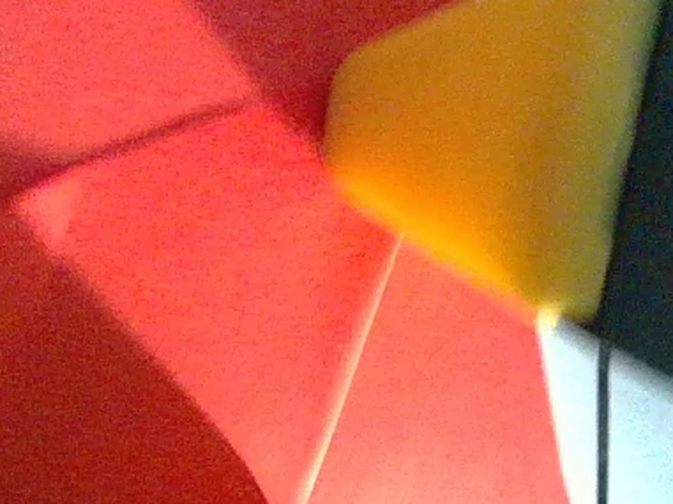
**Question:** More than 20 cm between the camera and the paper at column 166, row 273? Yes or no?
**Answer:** no

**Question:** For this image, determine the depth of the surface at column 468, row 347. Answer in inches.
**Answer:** approximately 4.3 in

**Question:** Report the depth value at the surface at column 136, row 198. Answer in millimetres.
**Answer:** approximately 74 mm

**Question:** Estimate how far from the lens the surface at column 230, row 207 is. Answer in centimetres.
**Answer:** approximately 8.1 cm

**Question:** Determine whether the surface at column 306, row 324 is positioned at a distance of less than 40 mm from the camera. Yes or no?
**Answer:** no

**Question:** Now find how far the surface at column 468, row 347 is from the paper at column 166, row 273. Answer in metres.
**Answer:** approximately 0.053 m

